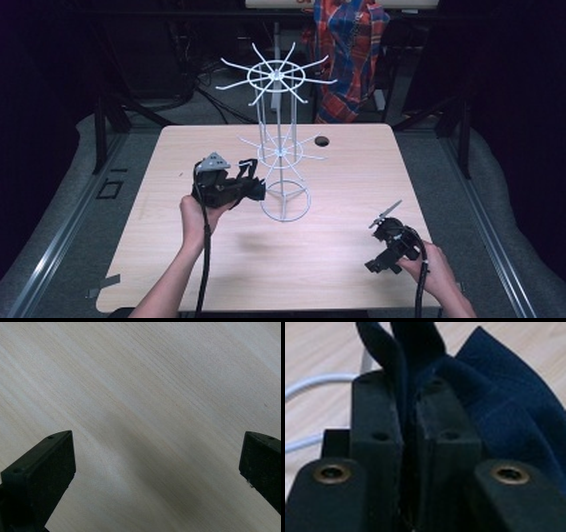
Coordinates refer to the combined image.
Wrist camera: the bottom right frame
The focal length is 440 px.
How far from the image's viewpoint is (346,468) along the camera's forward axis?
0.253 ft

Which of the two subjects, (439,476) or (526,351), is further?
(526,351)

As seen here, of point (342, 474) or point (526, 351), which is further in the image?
point (526, 351)

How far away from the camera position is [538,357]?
1.327ft

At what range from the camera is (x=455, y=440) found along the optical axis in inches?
3.32

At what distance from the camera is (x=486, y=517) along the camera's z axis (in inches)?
2.87

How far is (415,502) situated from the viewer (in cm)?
9.1

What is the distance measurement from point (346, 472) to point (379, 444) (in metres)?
0.010

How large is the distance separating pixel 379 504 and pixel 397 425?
0.054 ft

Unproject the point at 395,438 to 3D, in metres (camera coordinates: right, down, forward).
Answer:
(-0.006, 0.002, 0.086)

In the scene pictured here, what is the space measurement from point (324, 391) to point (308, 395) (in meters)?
0.013

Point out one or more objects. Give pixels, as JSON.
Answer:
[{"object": "dark blue cloth", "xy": [520, 418]}]

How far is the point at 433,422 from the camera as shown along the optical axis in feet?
0.296

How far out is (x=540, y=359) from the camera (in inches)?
15.90

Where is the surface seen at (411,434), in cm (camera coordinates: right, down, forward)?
(-0.3, 0.1, 9.7)

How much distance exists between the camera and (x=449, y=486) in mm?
86
